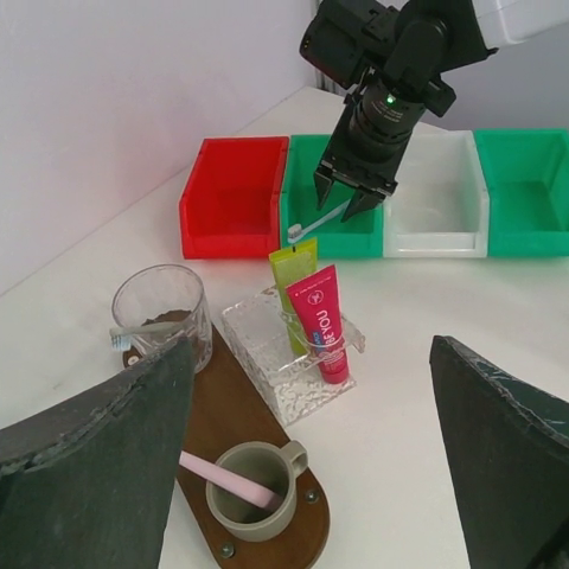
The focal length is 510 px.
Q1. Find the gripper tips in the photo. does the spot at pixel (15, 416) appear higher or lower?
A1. Lower.

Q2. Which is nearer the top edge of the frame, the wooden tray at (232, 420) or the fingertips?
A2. The fingertips.

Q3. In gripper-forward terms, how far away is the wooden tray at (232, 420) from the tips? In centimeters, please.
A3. Approximately 12.6 centimeters.

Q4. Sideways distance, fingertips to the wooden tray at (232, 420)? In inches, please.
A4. 3.1 inches to the left.

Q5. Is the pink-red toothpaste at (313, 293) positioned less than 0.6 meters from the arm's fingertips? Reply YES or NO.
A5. YES.

